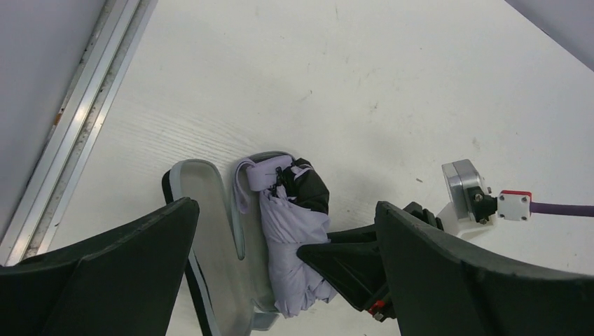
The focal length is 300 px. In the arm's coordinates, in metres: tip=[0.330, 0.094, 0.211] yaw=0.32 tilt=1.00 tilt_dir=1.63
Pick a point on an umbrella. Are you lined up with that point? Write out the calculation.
Umbrella: pixel (285, 180)
Where the gripper would land if lowered vertically: (226, 197)
Error right in the image ~ 0.056 m
Error up in the image ~ 0.018 m
Image right, in the arm's axes = (cos(yaw), sin(yaw)) = (cos(0.32), sin(0.32)) = (0.949, 0.315)
Image up, in the arm's axes = (-sin(yaw), cos(yaw)) = (-0.315, 0.949)
Move = error right * image right + error up * image up = 0.056 * (0.949, 0.315) + 0.018 * (-0.315, 0.949) = (0.047, 0.035) m
Goal = tip + move = (0.330, 0.094) + (0.047, 0.035) = (0.377, 0.129) m
Distance to move = sqrt(0.047**2 + 0.035**2) = 0.059 m
Lined up (within 0.02 m)? 0.059 >= 0.02, so no
